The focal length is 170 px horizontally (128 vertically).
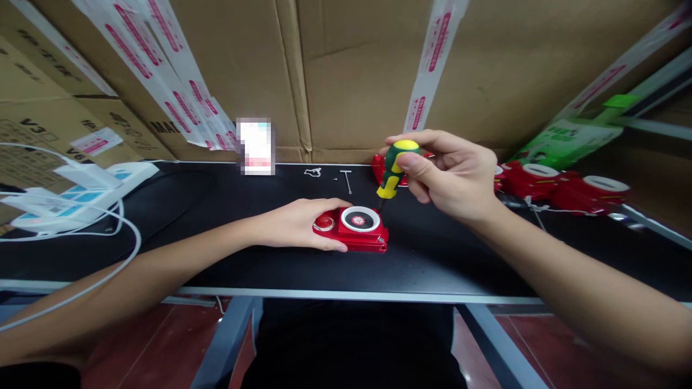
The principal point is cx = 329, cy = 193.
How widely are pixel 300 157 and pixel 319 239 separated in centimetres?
34.0

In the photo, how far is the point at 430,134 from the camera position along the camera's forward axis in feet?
0.530

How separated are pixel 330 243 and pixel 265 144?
354 mm

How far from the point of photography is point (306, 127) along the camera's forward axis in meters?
0.405

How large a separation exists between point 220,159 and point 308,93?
341mm

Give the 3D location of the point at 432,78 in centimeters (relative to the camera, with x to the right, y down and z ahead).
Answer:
(19.2, -28.5, 31.6)

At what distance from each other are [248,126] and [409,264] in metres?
0.480

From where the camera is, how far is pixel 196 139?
1.418ft

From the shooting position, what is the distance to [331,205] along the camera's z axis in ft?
0.793

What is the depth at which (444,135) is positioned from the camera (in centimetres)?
16.0

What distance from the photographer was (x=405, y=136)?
166 mm

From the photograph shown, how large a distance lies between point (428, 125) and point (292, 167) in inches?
13.77

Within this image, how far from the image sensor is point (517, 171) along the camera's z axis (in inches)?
14.45

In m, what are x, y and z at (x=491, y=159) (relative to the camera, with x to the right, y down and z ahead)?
(0.146, -0.042, 0.153)

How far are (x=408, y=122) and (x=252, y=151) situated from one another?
369 millimetres

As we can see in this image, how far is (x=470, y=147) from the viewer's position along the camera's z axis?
155mm

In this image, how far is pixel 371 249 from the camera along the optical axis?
255mm

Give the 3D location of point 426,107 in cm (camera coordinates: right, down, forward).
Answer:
(20.7, -24.3, 35.9)
